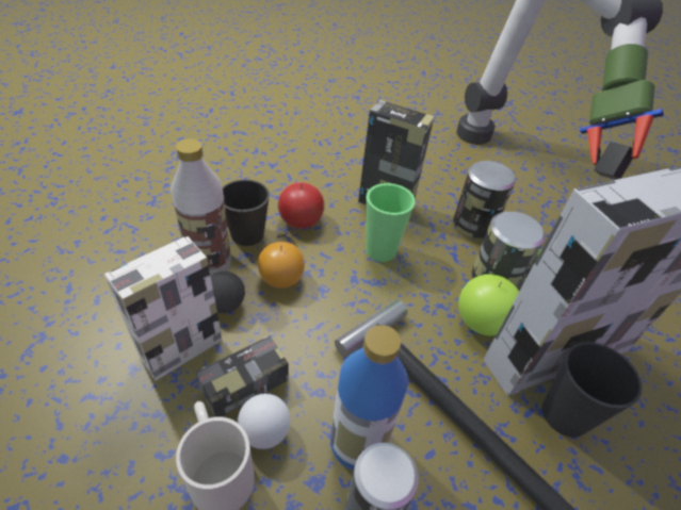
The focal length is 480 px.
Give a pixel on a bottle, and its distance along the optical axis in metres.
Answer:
(200, 206), 0.604 metres

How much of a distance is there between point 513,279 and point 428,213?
8.27 inches

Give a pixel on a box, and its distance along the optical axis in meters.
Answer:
[167,306], 0.516 meters

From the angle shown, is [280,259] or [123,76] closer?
[280,259]

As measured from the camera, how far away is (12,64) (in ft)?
3.61

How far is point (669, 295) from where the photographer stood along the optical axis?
0.56 metres

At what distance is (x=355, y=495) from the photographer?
0.40 m

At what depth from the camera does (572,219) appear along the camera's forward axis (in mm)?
438

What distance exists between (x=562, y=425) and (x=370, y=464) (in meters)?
0.28

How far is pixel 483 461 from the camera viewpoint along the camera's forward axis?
1.769 ft

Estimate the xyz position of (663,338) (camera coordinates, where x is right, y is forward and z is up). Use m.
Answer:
(0.461, 0.681, -0.118)

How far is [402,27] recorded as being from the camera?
143.4 centimetres

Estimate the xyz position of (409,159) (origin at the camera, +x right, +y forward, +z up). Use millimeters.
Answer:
(107, 737, 148)

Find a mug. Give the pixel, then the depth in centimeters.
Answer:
(215, 462), 51.4 centimeters

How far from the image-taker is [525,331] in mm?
536

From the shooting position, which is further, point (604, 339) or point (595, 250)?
point (604, 339)

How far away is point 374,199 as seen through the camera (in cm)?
71.6

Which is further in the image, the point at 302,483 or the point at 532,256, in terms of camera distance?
the point at 532,256

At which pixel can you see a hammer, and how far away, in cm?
(457, 411), 55.4 cm

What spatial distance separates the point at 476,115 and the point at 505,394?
596 millimetres

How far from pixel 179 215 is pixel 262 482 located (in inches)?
13.39
